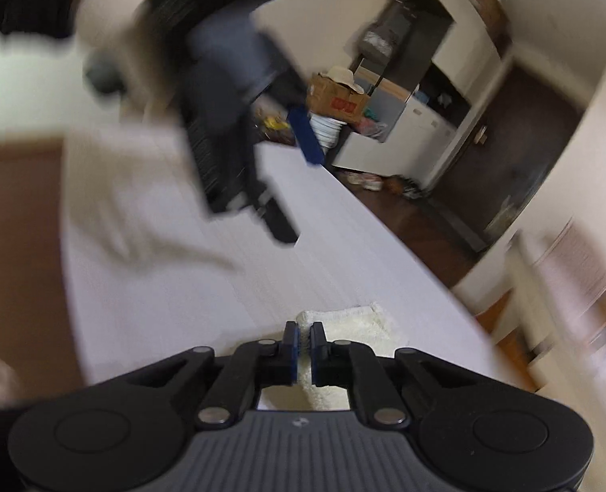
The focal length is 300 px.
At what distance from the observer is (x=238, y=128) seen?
15.1 centimetres

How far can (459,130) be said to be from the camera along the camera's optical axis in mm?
2719

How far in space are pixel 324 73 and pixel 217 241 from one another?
1.977 meters

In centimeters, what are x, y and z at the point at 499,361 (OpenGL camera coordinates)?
(24.8, -14.3, -29.8)

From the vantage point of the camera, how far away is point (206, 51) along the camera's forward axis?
130mm

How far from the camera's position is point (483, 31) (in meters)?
1.751

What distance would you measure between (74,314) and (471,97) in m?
3.310

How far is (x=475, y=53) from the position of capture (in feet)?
6.314

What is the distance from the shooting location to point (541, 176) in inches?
86.72

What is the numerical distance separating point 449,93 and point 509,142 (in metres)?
0.812

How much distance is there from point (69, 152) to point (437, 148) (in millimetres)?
3139

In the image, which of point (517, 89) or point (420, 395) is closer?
point (420, 395)

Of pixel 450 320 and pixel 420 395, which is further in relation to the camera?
pixel 450 320

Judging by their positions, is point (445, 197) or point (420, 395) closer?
point (420, 395)

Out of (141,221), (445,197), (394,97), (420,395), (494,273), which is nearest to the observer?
(420,395)

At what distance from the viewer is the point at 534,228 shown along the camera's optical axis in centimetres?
132.7

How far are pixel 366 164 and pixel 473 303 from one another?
52.92 inches

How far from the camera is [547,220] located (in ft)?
4.129

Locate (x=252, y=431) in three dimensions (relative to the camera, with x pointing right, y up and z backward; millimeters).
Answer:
(-10, -36, -50)

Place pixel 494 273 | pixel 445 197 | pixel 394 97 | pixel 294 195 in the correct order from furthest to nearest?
1. pixel 445 197
2. pixel 394 97
3. pixel 494 273
4. pixel 294 195

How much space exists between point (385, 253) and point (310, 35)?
178.2cm

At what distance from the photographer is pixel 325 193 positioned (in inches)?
16.29

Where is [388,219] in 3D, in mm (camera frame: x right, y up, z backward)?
(633, 202, -2171)
